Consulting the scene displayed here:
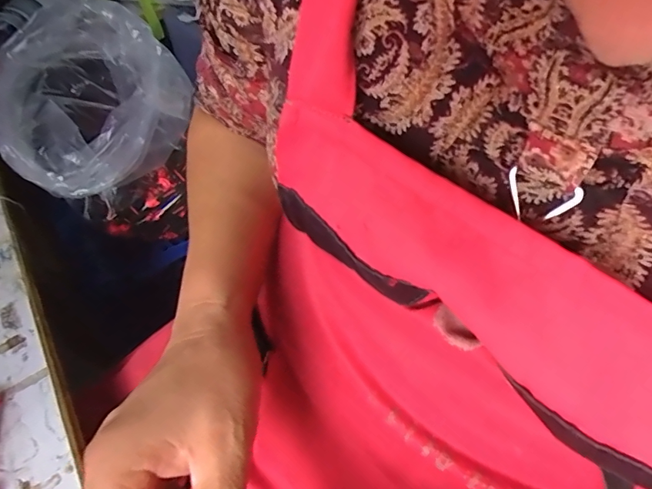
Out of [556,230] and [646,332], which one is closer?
[646,332]

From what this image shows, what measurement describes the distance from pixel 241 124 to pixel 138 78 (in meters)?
0.323

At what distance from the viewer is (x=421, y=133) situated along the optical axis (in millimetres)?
178

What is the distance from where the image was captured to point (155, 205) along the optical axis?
0.669m

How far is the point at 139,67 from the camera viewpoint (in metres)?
0.575

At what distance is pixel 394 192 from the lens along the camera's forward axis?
168mm

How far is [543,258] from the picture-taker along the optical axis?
146mm

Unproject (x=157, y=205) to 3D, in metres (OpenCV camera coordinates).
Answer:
(-0.247, -0.057, 0.670)

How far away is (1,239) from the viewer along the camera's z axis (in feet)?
1.652

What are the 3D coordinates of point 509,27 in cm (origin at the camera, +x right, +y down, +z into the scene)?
(6.0, -7.1, 15.3)

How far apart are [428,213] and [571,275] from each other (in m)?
0.047

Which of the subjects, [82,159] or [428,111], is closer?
[428,111]

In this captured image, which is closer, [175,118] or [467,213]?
[467,213]

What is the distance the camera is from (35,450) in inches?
13.01

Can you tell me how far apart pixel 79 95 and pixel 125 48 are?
150 millimetres

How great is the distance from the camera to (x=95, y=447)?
184mm

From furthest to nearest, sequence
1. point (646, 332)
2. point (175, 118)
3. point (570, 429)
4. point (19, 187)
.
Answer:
point (175, 118)
point (19, 187)
point (570, 429)
point (646, 332)

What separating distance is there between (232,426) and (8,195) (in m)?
0.527

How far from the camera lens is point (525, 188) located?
0.547 ft

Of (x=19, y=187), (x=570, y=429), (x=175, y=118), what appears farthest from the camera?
(x=175, y=118)

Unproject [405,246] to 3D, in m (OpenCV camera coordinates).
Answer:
(0.028, 0.001, 0.164)

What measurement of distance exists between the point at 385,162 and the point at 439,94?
0.110 feet

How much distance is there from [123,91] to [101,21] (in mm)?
180
